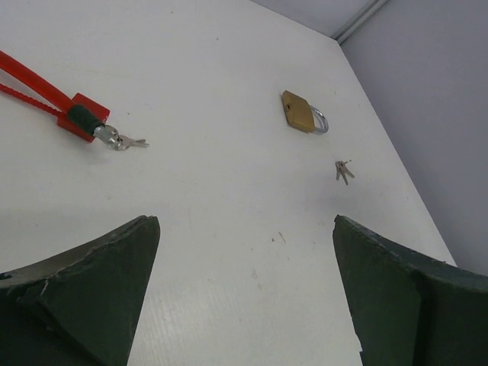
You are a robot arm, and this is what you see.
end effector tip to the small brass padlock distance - 373 mm
